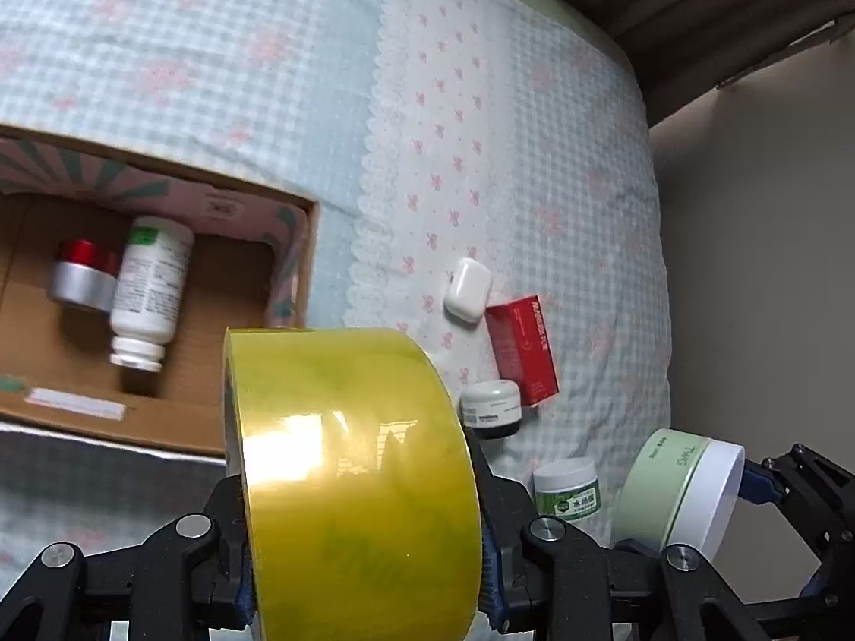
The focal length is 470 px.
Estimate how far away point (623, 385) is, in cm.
53.1
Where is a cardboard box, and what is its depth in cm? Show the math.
Location: (517, 325)
Edge pixels: (510, 302), (535, 405)
Apparent size = √((535 - 510)² + (405 - 302)²) = 106 px
Physical size ≈ 10.2 cm
Depth = focal length · physical size / apparent size = 470 · 10.2 / 106 = 45.2 cm
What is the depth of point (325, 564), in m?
0.075
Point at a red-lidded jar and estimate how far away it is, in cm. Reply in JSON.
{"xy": [87, 269], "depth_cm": 27.4}
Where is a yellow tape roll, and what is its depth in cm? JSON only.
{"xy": [348, 448], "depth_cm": 8.6}
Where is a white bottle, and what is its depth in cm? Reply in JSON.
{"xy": [142, 314], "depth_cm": 28.8}
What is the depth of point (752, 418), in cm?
56.3
